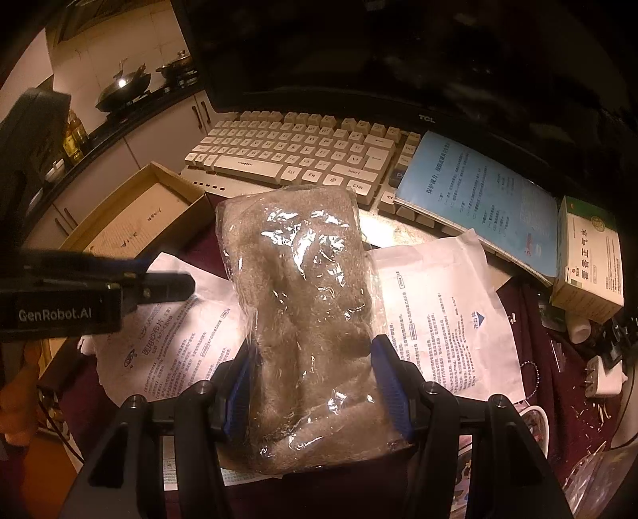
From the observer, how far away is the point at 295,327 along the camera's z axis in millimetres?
119

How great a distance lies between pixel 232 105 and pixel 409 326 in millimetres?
407

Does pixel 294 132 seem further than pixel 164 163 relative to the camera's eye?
No

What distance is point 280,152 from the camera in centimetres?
25.9

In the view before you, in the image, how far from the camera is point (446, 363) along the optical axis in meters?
0.11

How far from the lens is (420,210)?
7.48 inches

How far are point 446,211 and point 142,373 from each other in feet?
0.83

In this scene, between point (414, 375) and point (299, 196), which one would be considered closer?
point (414, 375)

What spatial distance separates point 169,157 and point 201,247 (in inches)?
38.54

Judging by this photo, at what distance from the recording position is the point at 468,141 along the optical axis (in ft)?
0.66

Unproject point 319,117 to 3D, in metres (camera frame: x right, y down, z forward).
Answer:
(0.007, -0.205, 0.271)

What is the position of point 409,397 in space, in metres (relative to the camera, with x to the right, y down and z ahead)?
(0.032, 0.042, 0.071)

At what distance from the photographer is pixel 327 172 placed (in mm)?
233

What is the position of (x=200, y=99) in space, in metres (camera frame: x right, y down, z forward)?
(-0.539, -0.822, 0.838)

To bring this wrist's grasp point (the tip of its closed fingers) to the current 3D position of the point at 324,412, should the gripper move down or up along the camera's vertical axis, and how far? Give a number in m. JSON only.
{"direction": "down", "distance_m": 0.023}

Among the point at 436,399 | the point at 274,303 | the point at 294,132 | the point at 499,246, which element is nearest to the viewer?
the point at 436,399

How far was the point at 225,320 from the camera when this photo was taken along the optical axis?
0.14 metres

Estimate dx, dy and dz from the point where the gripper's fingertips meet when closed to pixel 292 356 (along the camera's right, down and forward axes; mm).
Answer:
(-11, 2, -20)

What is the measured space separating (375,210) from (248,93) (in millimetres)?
270

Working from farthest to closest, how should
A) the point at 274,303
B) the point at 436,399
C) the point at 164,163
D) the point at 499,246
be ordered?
1. the point at 164,163
2. the point at 499,246
3. the point at 274,303
4. the point at 436,399

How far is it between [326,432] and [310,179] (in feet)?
0.71

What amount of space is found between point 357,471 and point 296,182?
252 millimetres

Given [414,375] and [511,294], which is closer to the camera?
[414,375]

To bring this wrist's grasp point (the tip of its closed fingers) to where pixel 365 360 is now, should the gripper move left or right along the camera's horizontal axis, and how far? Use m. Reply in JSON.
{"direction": "right", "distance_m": 0.023}

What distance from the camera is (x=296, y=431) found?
0.09m

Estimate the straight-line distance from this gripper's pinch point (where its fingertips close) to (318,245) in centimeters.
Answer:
5.5

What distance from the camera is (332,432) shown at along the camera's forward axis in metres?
0.09
